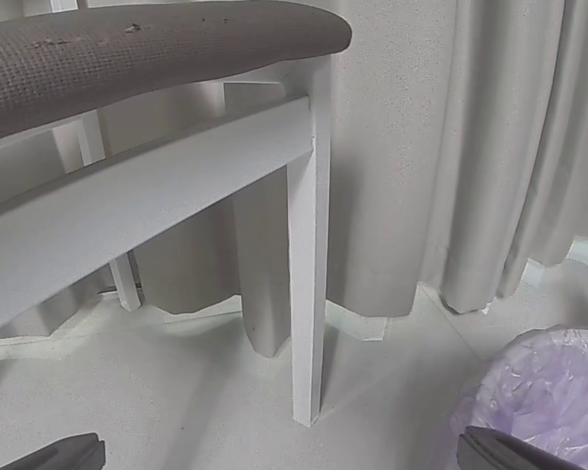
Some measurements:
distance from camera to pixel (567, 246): 0.654 m
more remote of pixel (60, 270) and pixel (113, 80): pixel (60, 270)
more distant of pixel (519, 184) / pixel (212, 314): pixel (212, 314)
